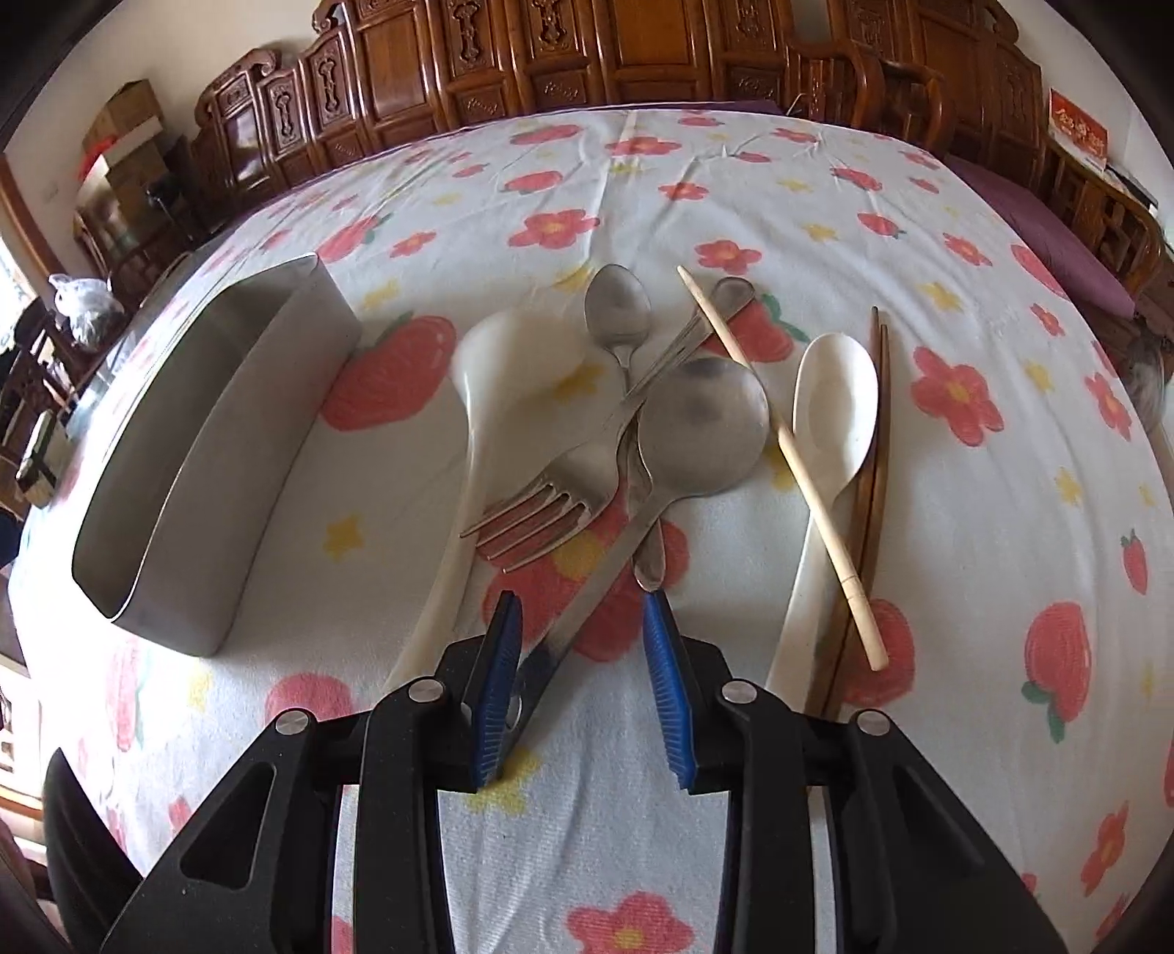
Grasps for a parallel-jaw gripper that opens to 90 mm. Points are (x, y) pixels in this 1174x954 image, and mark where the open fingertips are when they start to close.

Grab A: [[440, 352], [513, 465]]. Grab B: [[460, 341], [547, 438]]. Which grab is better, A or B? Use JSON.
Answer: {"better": "B", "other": "slips"}

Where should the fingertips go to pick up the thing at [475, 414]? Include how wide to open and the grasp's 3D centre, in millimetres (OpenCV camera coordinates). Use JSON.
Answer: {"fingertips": [[456, 346], [550, 429]], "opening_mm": 72, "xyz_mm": [-35, -45, 176]}

